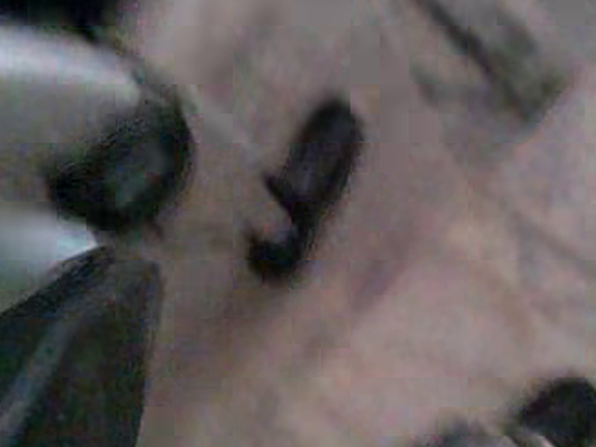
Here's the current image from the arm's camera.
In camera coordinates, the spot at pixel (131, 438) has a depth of 8.9 cm.
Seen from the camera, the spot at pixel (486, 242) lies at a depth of 65.1 cm.
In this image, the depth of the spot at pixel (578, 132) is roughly 62.4 cm.
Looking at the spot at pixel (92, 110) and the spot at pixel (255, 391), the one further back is the spot at pixel (255, 391).
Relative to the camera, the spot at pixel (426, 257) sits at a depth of 67.1 cm.
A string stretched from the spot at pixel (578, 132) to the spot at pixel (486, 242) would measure 12.3 cm.
